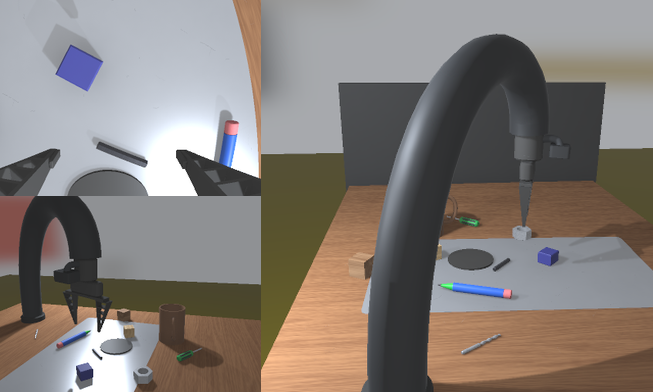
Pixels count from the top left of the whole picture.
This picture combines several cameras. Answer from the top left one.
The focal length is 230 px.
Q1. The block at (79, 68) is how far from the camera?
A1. The depth is 19.8 centimeters.

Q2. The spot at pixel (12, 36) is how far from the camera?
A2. The depth is 20.9 centimeters.

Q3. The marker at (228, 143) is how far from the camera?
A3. The depth is 23.8 centimeters.

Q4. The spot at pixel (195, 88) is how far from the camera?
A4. The depth is 23.9 centimeters.

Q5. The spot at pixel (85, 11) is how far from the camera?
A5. The depth is 21.3 centimeters.

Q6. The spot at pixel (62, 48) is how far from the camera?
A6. The depth is 21.7 centimeters.

